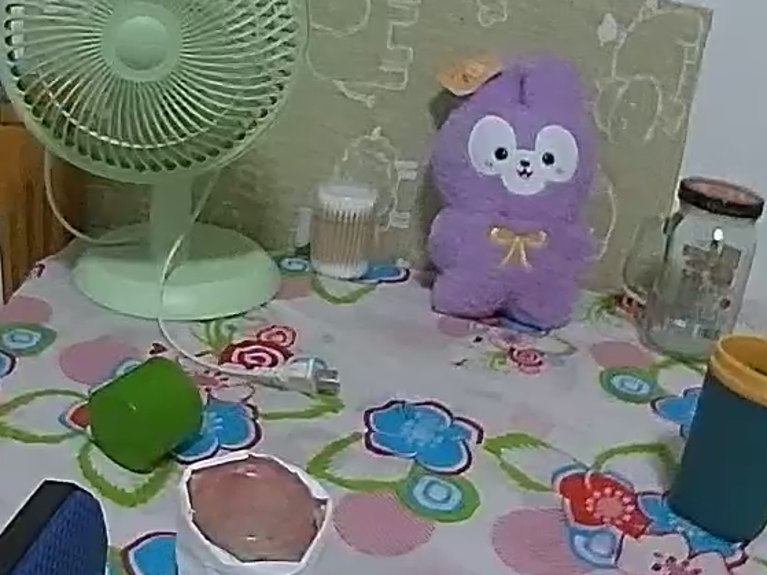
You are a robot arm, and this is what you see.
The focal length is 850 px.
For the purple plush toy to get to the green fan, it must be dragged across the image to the left.
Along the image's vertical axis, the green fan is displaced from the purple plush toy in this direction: up.
